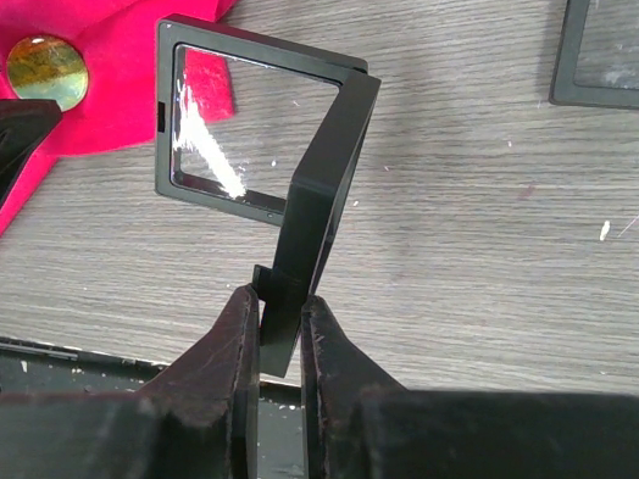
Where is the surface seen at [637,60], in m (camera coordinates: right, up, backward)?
(0.121, 0.068, -0.206)

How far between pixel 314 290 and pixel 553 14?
0.545ft

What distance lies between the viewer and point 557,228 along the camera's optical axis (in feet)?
0.777

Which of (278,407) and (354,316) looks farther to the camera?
(278,407)

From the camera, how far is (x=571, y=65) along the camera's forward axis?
204 mm

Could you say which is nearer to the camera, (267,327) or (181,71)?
(267,327)

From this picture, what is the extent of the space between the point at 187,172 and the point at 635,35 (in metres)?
0.179

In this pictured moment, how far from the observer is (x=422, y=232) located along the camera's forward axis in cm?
25.9

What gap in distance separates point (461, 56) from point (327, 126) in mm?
130

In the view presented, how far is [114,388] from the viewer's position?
0.359m

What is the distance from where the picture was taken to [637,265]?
228 millimetres

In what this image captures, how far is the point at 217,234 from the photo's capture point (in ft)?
0.995

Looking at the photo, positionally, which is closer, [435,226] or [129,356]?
[435,226]

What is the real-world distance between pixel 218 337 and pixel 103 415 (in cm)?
7.3

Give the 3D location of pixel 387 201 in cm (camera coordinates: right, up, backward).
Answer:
(3.3, 1.9, -26.3)

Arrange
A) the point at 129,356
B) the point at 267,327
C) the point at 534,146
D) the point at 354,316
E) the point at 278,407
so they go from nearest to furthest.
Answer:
the point at 267,327 < the point at 534,146 < the point at 354,316 < the point at 278,407 < the point at 129,356

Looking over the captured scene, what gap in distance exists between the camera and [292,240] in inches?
4.79

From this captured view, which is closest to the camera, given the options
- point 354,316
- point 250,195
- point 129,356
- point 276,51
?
point 276,51

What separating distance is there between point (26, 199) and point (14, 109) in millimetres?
122

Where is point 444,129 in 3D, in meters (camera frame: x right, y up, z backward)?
(0.057, 0.050, -0.246)

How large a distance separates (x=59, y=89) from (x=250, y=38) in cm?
18.5

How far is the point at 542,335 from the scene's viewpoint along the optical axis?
24.8 centimetres

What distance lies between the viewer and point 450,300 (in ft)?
0.855
